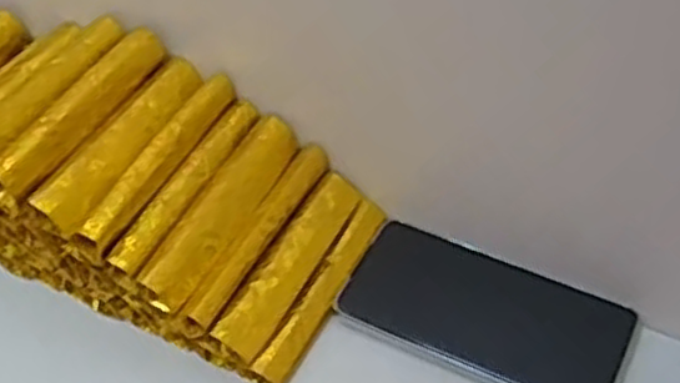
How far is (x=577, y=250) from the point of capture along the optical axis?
0.500 meters

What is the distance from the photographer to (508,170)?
20.14 inches

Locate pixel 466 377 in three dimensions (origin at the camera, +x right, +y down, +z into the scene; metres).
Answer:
(0.069, 0.102, 0.479)

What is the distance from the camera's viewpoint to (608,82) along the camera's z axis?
0.430 m

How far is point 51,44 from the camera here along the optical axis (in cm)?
57.1

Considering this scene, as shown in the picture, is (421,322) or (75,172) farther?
(421,322)

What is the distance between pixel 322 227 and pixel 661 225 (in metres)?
0.194

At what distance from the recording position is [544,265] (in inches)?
20.37

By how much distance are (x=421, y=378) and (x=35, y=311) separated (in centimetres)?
23.4

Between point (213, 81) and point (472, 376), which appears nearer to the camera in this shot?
point (472, 376)

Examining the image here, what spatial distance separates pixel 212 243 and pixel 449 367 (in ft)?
0.486

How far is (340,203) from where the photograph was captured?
0.539 metres

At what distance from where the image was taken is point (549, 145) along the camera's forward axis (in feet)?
1.577

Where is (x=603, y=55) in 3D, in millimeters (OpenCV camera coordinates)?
(127, -66, 424)

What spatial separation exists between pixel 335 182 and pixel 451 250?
3.21 inches

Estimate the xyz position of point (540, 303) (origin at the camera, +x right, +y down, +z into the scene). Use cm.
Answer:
(11.9, 6.6, 51.5)

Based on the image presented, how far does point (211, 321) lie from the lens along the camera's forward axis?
46.8cm

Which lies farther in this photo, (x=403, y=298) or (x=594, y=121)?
(x=403, y=298)

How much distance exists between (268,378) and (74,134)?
172 millimetres

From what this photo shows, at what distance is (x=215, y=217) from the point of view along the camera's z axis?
0.499 m

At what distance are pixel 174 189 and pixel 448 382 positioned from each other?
18.6 cm
